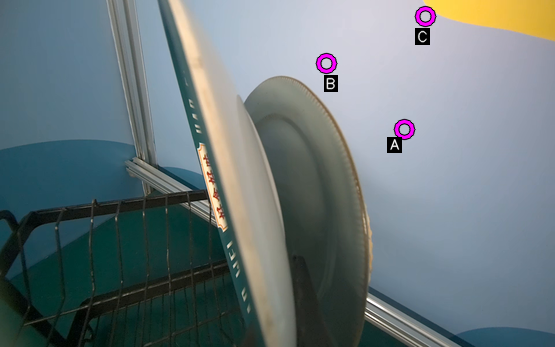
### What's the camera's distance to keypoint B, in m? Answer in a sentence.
Keypoint B is at a depth of 0.277 meters.

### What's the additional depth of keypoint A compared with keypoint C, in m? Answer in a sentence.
The distance from the camera to keypoint A exceeds that to keypoint C by 0.052 meters.

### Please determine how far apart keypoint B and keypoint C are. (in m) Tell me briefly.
Straight-line distance, keypoint B to keypoint C: 0.116 meters.

